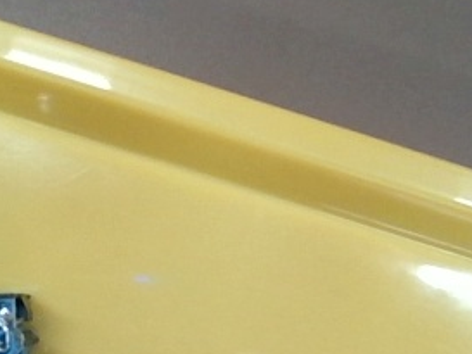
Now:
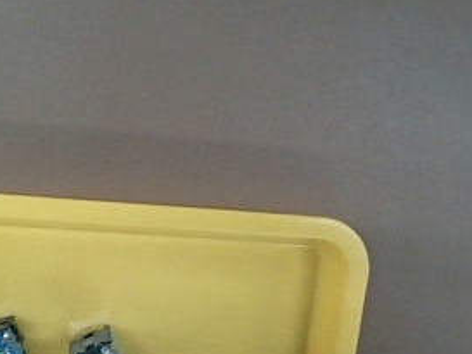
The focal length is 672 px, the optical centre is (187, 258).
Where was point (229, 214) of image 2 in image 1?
out of view
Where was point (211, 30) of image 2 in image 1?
out of view
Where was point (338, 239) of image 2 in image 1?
out of view
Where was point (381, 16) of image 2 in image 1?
out of view
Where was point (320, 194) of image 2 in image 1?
out of view
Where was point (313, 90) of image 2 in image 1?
out of view
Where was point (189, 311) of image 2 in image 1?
out of view
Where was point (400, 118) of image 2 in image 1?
out of view
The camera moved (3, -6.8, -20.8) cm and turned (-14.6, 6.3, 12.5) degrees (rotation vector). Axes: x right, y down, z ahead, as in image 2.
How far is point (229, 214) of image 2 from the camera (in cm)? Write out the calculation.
Match in image 1: out of view, so can't triangulate
Estimated depth ~ 41.3 cm
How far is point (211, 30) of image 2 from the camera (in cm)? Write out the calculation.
Match in image 1: out of view, so can't triangulate
Estimated depth ~ 41.6 cm
